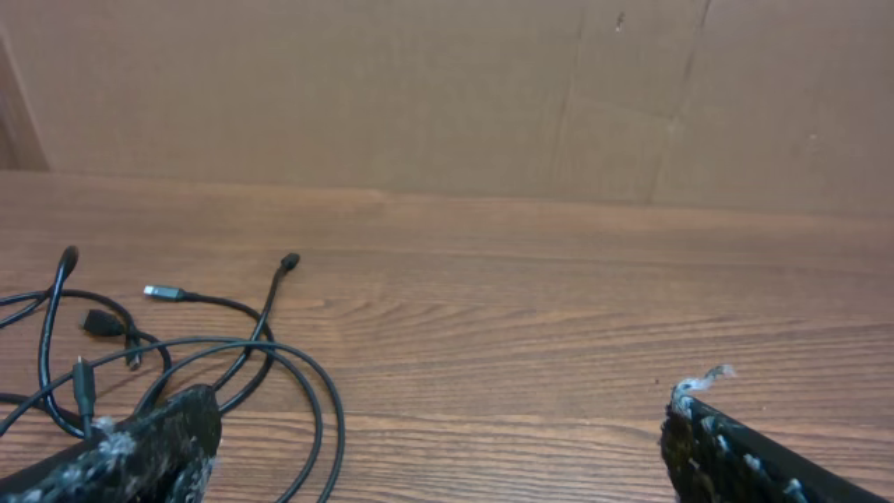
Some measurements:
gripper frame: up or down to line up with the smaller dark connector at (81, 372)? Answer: down
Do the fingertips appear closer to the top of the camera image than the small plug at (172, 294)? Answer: no
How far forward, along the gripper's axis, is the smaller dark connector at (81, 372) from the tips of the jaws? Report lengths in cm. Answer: 12.7
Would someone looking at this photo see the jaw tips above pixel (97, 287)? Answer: no
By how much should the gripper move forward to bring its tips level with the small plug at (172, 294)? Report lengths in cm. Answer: 25.4
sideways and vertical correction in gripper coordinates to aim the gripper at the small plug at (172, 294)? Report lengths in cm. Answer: left 23.2, down 12.6
